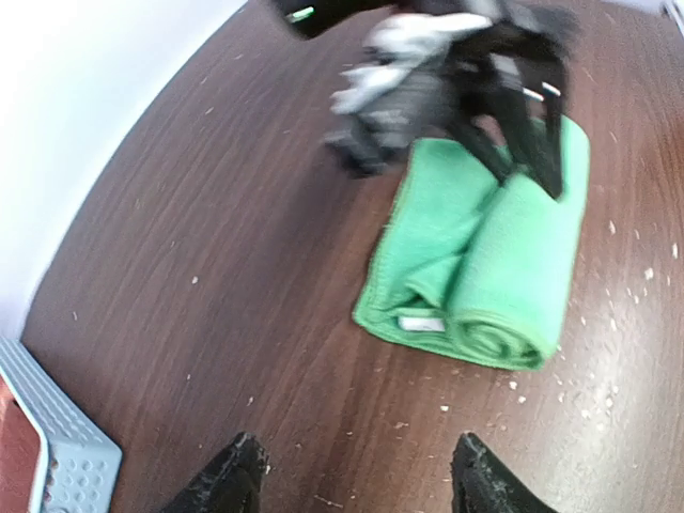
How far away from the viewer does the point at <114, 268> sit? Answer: about 12.6 in
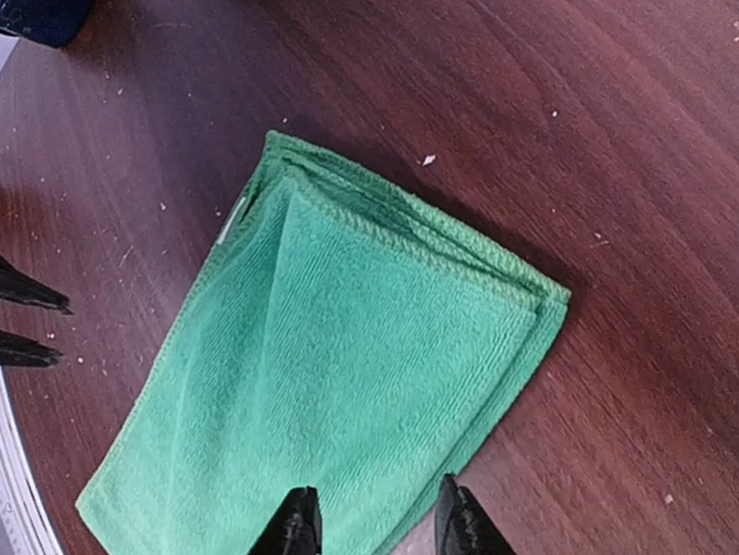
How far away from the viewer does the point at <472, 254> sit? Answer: about 6.4 in
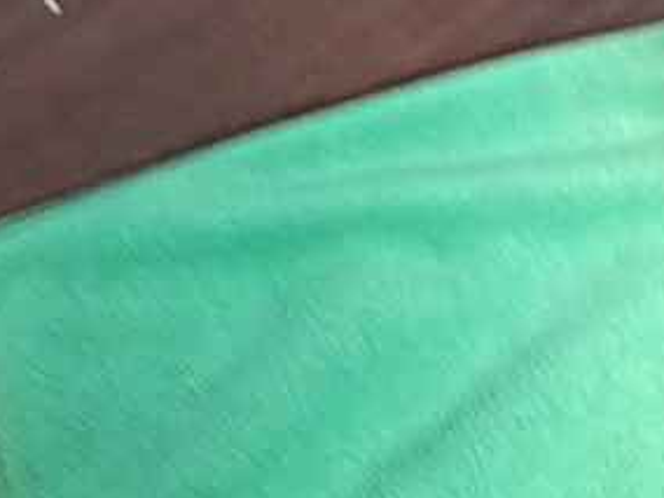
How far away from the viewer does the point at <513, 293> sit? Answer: about 8.2 in
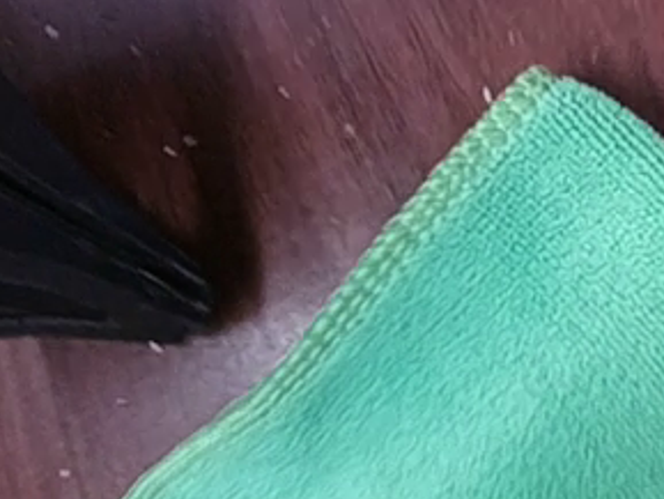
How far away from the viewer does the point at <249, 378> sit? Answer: about 6.2 in
